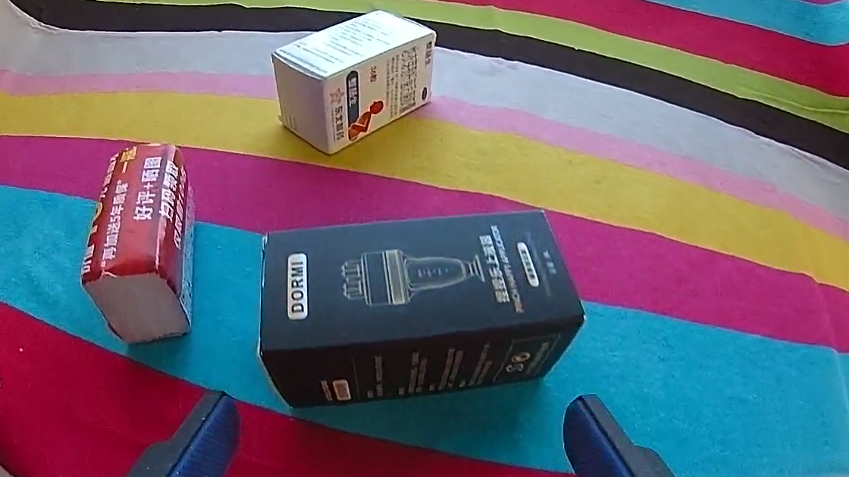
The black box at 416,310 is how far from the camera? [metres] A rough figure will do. approx. 0.11 m
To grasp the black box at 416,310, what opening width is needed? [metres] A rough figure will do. approx. 0.05 m
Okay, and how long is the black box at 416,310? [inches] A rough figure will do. approx. 3 in
